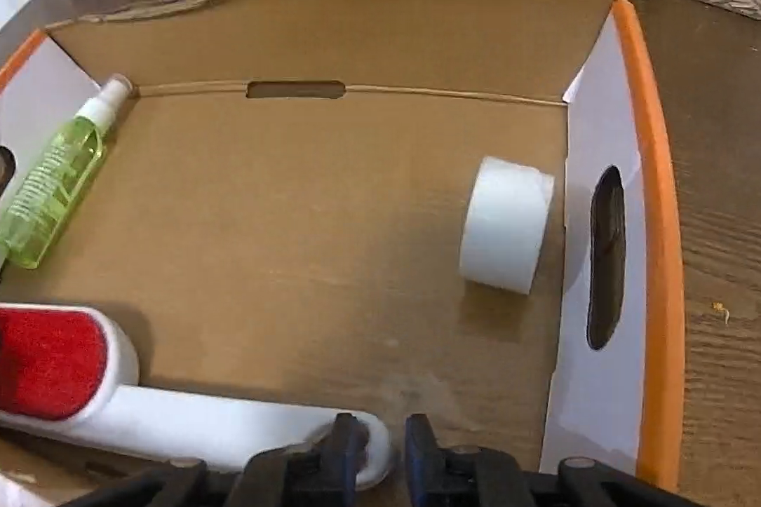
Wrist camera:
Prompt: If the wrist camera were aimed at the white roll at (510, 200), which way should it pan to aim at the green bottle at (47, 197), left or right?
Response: Left

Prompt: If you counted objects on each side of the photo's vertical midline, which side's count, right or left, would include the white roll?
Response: Right

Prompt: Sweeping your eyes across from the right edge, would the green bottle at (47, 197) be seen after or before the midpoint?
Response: After

